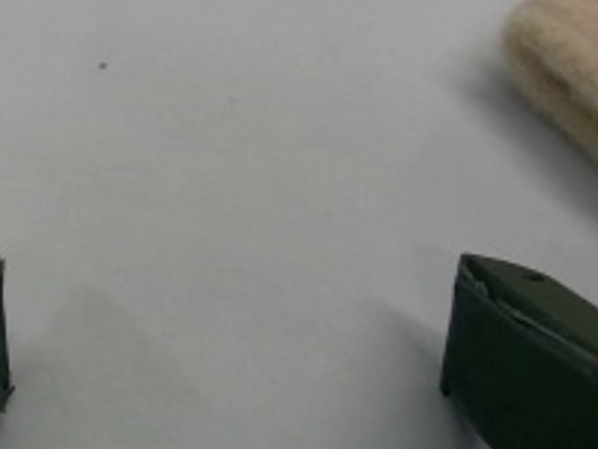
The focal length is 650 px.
What distance separates the spot at pixel (x=82, y=399) from the camera (m)?
0.098 m
What distance separates the spot at pixel (x=372, y=220) from the camera (m)?
0.127 m
What distance separates the spot at pixel (x=1, y=100) from the camera (m)?
0.127 m
What distance separates the spot at pixel (x=91, y=288) from the camera (m)?
0.109 m
What distance separates the spot at pixel (x=488, y=390) from the camera (m)?
0.087 m
